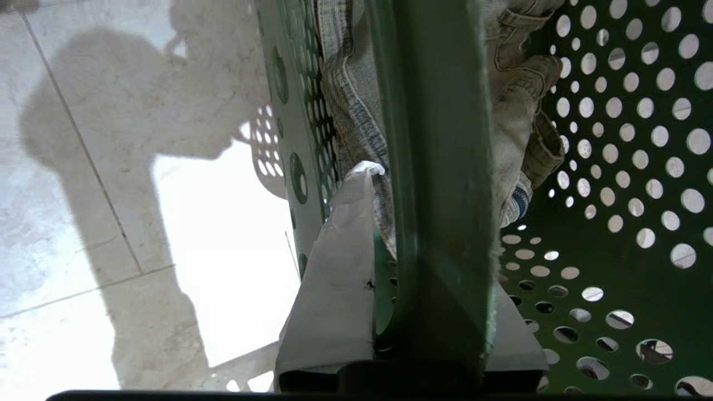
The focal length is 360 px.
pixel (38,20) depth: 0.42 m
pixel (584,77) depth: 0.25 m
pixel (585,201) depth: 0.26 m
pixel (237,142) depth: 0.52 m
